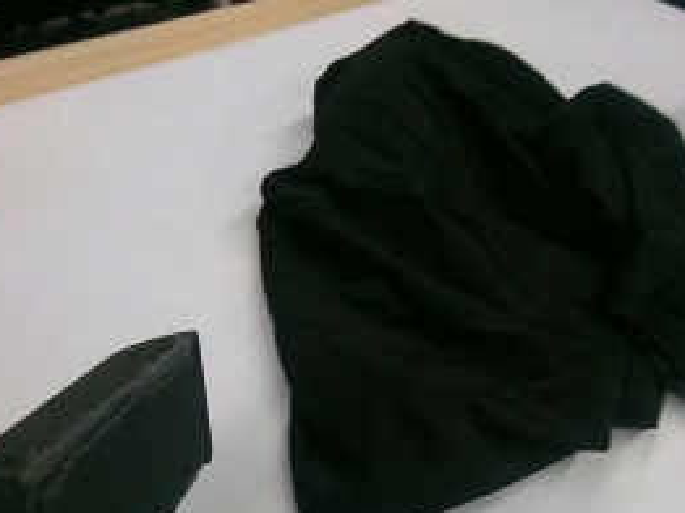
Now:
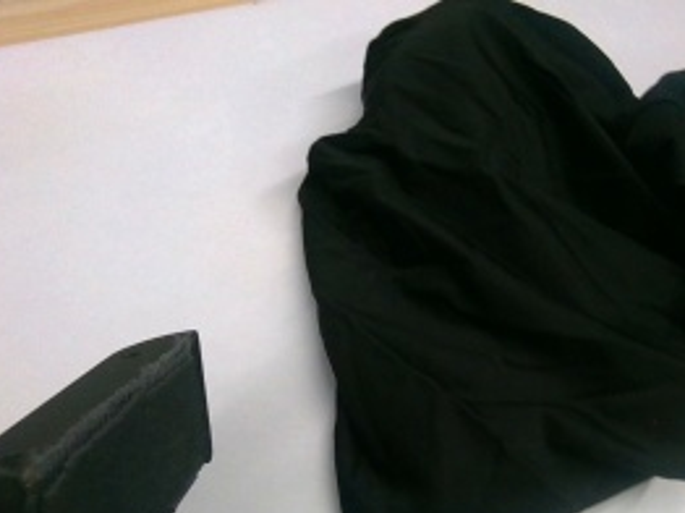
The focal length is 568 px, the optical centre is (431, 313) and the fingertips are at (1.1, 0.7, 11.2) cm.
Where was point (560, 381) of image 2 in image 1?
[486, 372]
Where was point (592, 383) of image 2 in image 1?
[513, 372]
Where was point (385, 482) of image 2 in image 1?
[333, 470]
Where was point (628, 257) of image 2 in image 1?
[548, 258]
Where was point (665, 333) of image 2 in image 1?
[580, 324]
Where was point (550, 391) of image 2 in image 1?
[475, 381]
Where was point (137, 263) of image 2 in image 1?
[114, 295]
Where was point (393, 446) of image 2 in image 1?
[338, 437]
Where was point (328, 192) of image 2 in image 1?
[280, 220]
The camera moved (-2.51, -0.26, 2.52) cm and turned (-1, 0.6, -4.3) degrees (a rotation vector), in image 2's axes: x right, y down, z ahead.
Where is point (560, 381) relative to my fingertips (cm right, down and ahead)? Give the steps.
In image 1: (486, 372)
Lens distortion: small
With the camera's turn undone = (486, 372) rotated by (1, -0.6, 4.3) degrees = (476, 366)
Shift in x = 476 - 560 = -84 px
Pixels from centre = 476 - 431 = 45 px
Depth = (focal length * move right - pixels from centre * move ahead) / shift = (568 * (-2.51) - 45 * 2.52) / (-84) = (-1425.68 - 113.4) / (-84) = -1539.08 / (-84) = 18.3 cm
Right of the camera = (x - centre x) * depth / focal length = (560 - 431) * 18.3 / 568 = 4.2 cm
Down from the camera = (y - centre y) * depth / focal length = (381 - 313) * 18.3 / 568 = 2.2 cm
From the fingertips = (right, down, depth) - fingertips = (4.2, 2.2, 18.3) - (1.1, 0.7, 11.2) = (3.1, 1.5, 7.1) cm
Would closing now pinch that exact spot? no
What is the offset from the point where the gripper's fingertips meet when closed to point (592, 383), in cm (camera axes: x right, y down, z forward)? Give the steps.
In image 1: (513, 372)
Lens distortion: small
With the camera's turn undone = (513, 372) rotated by (1, -0.6, 4.3) degrees = (503, 368)
Shift in x = 503 - 592 = -89 px
Pixels from centre = 503 - 431 = 72 px
Depth = (focal length * move right - pixels from centre * move ahead) / shift = (568 * (-2.51) - 72 * 2.52) / (-89) = (-1425.68 - 181.44) / (-89) = -1607.12 / (-89) = 18.1 cm
Right of the camera = (x - centre x) * depth / focal length = (592 - 431) * 18.1 / 568 = 5.1 cm
Down from the camera = (y - centre y) * depth / focal length = (383 - 313) * 18.1 / 568 = 2.2 cm
From the fingertips = (right, down, depth) - fingertips = (5.1, 2.2, 18.1) - (1.1, 0.7, 11.2) = (4.0, 1.5, 6.9) cm
Would closing now pinch that exact spot? no
